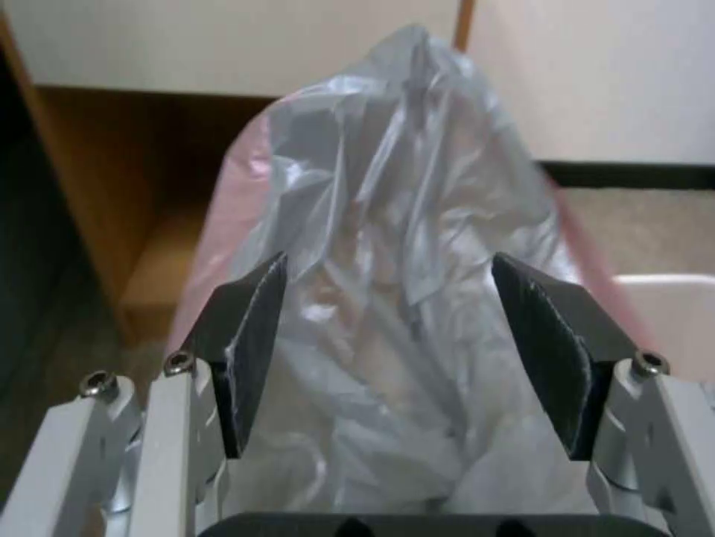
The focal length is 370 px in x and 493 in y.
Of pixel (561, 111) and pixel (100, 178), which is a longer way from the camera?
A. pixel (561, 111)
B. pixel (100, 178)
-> A.
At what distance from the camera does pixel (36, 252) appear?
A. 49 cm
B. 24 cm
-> A.
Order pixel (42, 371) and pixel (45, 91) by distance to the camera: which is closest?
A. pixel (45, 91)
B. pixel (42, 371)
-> A.
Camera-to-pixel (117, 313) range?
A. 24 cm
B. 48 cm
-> B.
